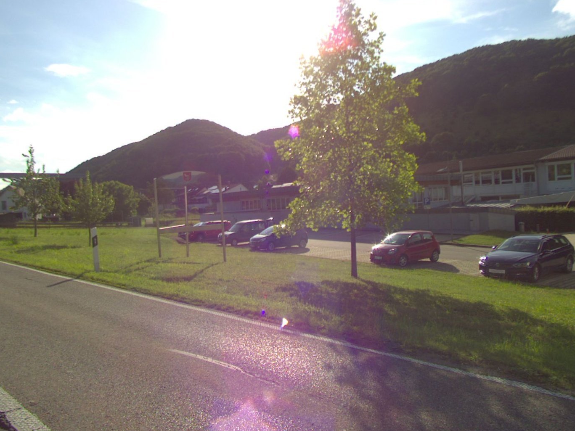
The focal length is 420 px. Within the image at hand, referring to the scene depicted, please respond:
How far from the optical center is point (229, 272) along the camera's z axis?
12161 mm

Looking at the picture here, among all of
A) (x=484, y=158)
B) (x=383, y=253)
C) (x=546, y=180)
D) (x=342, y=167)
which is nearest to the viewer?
(x=342, y=167)

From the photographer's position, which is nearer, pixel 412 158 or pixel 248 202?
pixel 412 158

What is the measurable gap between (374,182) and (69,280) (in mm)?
8071

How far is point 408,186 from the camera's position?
1078 cm

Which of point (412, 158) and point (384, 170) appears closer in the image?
point (412, 158)

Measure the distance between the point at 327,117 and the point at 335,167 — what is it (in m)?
1.41

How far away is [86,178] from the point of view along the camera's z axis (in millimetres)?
25166

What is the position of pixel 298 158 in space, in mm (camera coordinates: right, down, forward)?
(328, -1689, 12825)

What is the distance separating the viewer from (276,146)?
12352 millimetres

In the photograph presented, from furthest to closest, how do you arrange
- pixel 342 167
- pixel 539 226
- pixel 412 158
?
pixel 539 226 → pixel 412 158 → pixel 342 167

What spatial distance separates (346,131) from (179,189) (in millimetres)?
9573

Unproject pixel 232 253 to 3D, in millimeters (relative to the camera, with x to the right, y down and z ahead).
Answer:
(-3292, 2191, 24907)

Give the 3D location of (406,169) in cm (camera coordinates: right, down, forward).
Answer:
(333, -126, 1201)

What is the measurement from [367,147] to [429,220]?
2678 cm

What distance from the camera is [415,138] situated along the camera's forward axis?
481 inches

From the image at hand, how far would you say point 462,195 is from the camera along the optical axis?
1764 inches

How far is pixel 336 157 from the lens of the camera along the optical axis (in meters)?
11.1

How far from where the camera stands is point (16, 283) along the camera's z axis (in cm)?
863

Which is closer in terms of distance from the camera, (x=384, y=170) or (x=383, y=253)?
(x=384, y=170)

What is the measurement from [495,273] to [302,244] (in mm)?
14541

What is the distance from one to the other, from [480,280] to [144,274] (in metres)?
11.3

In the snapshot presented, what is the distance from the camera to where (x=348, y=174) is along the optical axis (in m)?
11.4
